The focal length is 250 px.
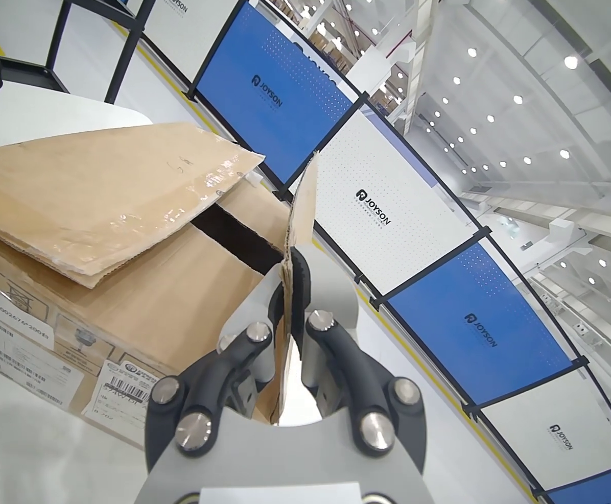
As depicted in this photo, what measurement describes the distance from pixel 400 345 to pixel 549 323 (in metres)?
1.26

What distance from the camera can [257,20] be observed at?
7.001ft

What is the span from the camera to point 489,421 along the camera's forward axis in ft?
7.78

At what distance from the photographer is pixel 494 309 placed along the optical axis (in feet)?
7.17

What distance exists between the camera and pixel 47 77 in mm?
711

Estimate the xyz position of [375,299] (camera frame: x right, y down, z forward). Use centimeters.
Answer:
(68.4, 51.8, 255.3)

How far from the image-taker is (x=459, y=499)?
4.917 ft

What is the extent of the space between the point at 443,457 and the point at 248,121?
3248 millimetres

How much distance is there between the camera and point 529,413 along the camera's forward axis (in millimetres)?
2212

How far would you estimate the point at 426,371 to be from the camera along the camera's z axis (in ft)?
7.76

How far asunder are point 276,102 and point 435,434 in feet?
10.03

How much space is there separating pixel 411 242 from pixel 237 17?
265.1cm

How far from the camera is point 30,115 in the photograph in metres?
0.35

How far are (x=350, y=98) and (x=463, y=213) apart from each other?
4.490 ft

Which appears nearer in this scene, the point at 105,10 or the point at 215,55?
the point at 105,10

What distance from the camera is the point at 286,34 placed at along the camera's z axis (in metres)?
2.10

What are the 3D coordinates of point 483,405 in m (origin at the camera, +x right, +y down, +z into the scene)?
(1.723, 1.505, 2.387)

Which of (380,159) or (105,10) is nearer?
(105,10)

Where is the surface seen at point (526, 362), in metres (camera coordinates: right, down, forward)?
(1.959, 0.994, 2.170)

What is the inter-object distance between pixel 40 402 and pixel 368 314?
2.25m

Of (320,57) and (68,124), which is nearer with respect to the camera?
(68,124)
